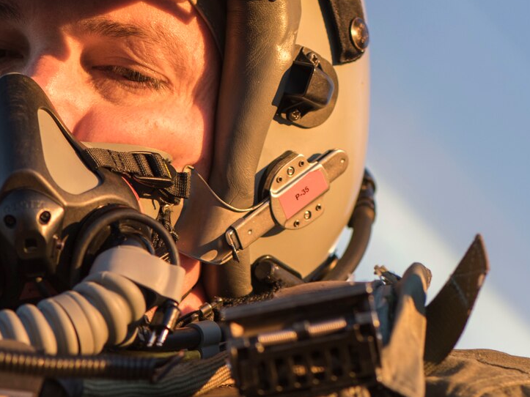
1. Guess how far the metal buckle near <305, 343> is from the lens. I need it in centimetres.
67.2 centimeters
2. What distance separates the oxygen mask hose near <97, 293> from the camera, in centimetres?
74.0 centimeters
3. Measure the oxygen mask hose near <97, 293> to the corrugated gray hose near <67, 318>, straight line. I need it in centimetres.
2.4 centimeters
4. Range to point <105, 324>, in centimetres?
73.7 centimeters
5. Is the camera closer to the corrugated gray hose near <67, 318> than to point <281, 251>? True or false?
true
6. Looking at this photo, what's the depth of the oxygen mask near <35, 233>, in centimetres?
79.5 centimeters
7. Could you estimate how far point <40, 92> is from the camera, in centimetres?
84.5 centimeters
8. Give me the range from the camera to point <25, 154>. I need it in centimetres.
81.3 centimeters
